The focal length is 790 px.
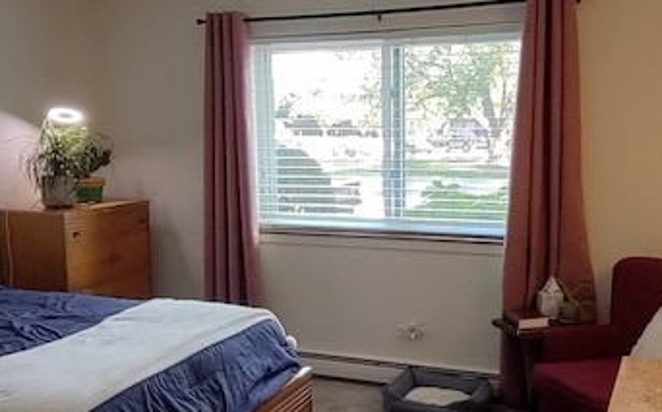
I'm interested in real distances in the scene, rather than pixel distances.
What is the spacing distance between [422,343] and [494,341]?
406mm

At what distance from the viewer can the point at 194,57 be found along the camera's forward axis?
479 centimetres

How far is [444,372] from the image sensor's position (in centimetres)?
433

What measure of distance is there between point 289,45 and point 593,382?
98.3 inches

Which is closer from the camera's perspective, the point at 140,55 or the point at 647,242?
the point at 647,242

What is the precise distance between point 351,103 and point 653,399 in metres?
2.65

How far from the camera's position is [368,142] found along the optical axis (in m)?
4.52

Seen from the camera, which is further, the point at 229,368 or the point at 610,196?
the point at 610,196

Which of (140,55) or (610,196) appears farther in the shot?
(140,55)

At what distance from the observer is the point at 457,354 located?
4.37 metres

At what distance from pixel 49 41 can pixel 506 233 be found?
9.54 feet

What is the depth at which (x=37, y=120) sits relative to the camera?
15.3 feet

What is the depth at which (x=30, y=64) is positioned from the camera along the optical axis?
4618 mm

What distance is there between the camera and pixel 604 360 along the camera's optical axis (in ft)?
11.7

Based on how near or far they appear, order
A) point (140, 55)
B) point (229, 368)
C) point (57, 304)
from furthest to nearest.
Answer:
1. point (140, 55)
2. point (57, 304)
3. point (229, 368)

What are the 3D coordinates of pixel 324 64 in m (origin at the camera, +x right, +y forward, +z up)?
(-0.04, 4.56, 0.80)

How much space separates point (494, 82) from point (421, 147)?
0.52 m

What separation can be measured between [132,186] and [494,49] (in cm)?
241

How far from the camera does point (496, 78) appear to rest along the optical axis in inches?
164

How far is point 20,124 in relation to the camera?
14.9ft

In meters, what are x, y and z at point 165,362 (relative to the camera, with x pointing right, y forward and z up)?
(-0.56, 2.64, -0.53)

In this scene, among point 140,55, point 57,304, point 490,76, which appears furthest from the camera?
point 140,55

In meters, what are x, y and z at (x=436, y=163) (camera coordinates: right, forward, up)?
(0.57, 4.36, 0.23)
